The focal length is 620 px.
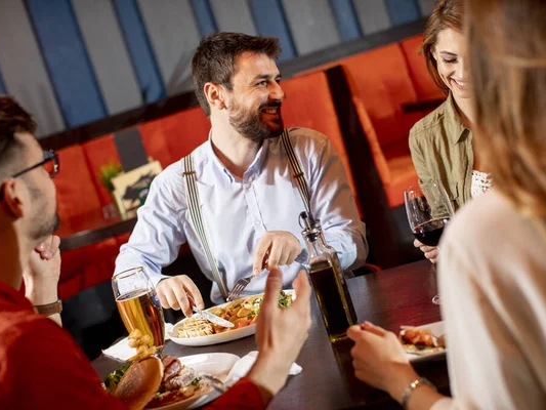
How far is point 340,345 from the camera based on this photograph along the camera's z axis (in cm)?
128

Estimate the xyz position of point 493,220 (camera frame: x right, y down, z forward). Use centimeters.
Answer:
(24, 2, 68)

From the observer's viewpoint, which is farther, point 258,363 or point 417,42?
point 417,42

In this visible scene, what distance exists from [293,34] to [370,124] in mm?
1020

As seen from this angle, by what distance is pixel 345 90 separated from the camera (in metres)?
3.78

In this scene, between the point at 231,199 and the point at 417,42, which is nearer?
the point at 231,199

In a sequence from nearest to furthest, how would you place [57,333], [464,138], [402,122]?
[57,333], [464,138], [402,122]

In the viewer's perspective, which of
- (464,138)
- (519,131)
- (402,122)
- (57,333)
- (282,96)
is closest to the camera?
(519,131)

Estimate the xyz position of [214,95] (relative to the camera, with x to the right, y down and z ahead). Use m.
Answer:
(-0.26, -0.48, 2.73)

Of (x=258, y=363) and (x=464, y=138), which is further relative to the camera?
(x=464, y=138)

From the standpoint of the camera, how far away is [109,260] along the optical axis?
3.52 meters

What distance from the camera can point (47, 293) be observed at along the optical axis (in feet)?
5.67

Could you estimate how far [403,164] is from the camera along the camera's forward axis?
12.0ft

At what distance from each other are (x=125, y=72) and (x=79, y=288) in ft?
5.56

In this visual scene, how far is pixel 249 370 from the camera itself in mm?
1128

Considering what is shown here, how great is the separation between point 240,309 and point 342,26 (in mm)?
3085

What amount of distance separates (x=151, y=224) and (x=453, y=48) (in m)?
1.39

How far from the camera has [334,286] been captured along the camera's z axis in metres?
1.33

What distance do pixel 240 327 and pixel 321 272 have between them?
0.32 m

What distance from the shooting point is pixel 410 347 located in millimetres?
1101

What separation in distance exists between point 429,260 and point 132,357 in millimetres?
802

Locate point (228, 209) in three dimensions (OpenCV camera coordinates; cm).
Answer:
(-18, 2, 258)

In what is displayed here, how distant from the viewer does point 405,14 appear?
4280mm
